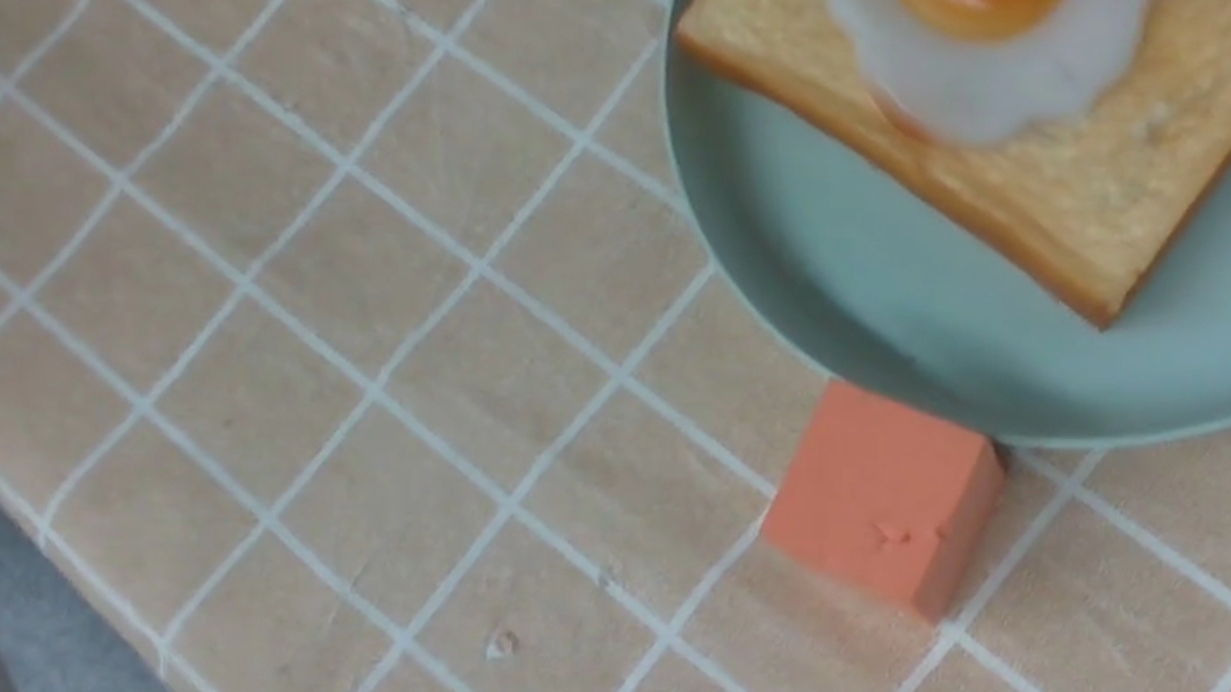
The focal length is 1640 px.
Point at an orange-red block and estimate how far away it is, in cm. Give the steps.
Position in the image: (892, 481)
Endpoints: (796, 457), (976, 538)
Apparent span = √((976 − 796)² + (538 − 457)²) = 197 px
True span ≈ 4.0 cm
Distance from the camera = focal length × true span ÷ apparent span = 1640 × 4.0 ÷ 197 = 33.3 cm
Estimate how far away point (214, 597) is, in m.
0.391
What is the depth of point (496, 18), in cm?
41.0
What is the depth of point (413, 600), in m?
0.377
